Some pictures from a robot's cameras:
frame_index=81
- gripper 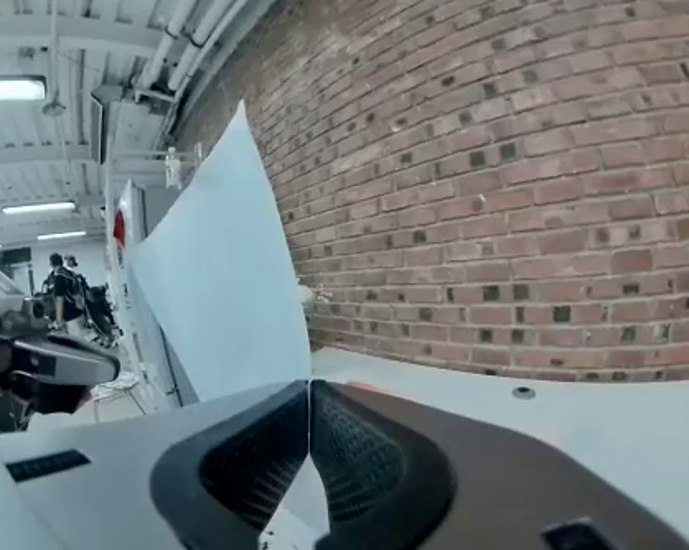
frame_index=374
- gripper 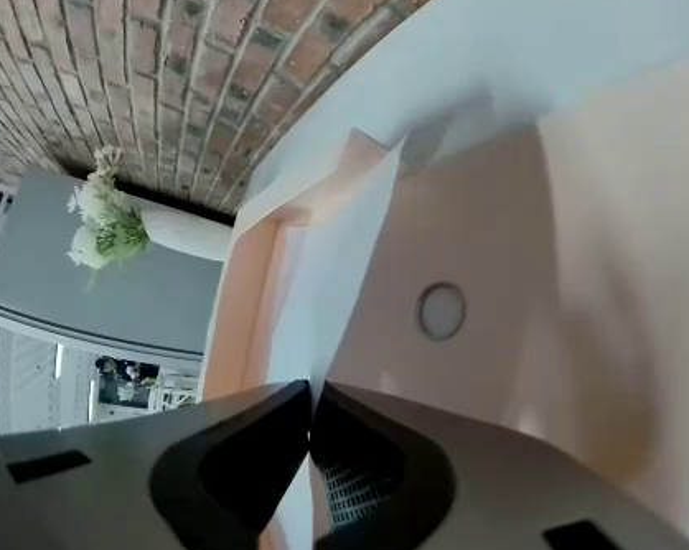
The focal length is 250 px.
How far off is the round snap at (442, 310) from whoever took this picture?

about 12.0 cm

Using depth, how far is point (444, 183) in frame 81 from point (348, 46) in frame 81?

about 64.7 cm

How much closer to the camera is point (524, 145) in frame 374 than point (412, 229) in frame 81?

63.9 cm

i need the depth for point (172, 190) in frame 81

about 86.2 cm

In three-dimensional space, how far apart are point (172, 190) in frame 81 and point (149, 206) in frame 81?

about 13.0 cm

